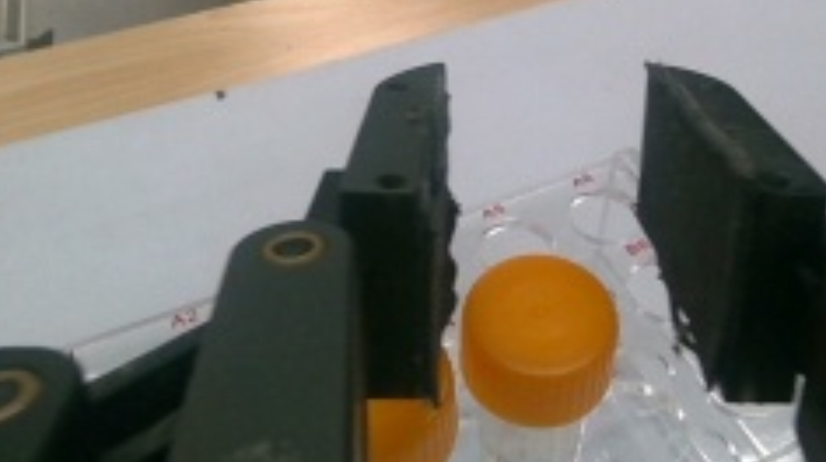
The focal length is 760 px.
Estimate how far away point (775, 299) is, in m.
0.079
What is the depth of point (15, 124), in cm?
34.1
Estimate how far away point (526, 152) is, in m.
0.301
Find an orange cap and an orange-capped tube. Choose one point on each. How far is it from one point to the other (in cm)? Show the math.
Orange cap: at (537, 306), depth ≈ 8.7 cm
Orange-capped tube: at (537, 351), depth ≈ 9.0 cm
Offset across the image ≈ 0.6 cm
Depth offset = 9.0 − 8.7 = 0.3 cm
Distance = √(offset across the image² + depth offset²) = √(0.6² + 0.3²) = 0.7 cm
